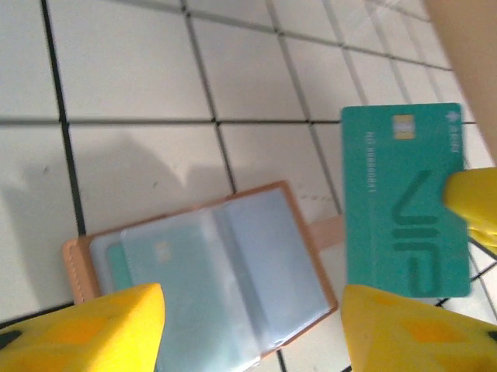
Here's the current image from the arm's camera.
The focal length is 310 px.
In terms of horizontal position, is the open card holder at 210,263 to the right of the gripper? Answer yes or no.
no
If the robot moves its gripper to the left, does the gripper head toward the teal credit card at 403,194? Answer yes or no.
no
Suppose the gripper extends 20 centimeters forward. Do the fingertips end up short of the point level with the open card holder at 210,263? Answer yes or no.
no
